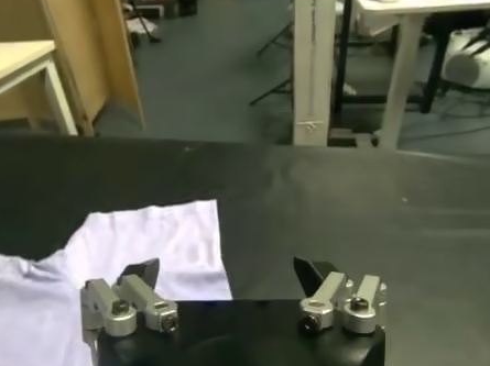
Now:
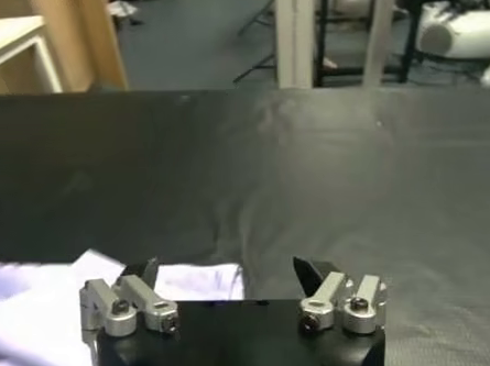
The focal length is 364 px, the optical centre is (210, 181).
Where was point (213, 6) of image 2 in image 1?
[232, 26]
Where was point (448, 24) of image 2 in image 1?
[476, 55]
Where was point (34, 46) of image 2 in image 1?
[44, 71]
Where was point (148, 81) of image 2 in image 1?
[163, 101]
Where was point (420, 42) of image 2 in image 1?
[445, 71]
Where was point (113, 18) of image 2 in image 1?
[132, 35]
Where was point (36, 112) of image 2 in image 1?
[28, 157]
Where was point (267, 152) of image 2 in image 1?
[273, 229]
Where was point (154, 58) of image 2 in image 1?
[171, 77]
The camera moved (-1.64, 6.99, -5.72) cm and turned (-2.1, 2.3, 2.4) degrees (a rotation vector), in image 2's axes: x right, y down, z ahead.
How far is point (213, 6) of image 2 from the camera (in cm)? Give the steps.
Match in image 1: (232, 26)
Lens distortion: small
With the camera's turn undone = (232, 26) rotated by (2.1, -2.3, -2.4) degrees = (211, 10)
Shift in y = 10 - 6 = 4 px, too small to triangulate
Depth: about 415.2 cm
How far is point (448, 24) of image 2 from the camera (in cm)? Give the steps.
Match in image 1: (476, 55)
Lens distortion: small
With the camera's turn undone = (476, 55) rotated by (2.1, -2.3, -2.4) degrees = (452, 33)
Shift in y = 33 - 24 = 9 px, too small to triangulate
Depth: about 222.4 cm
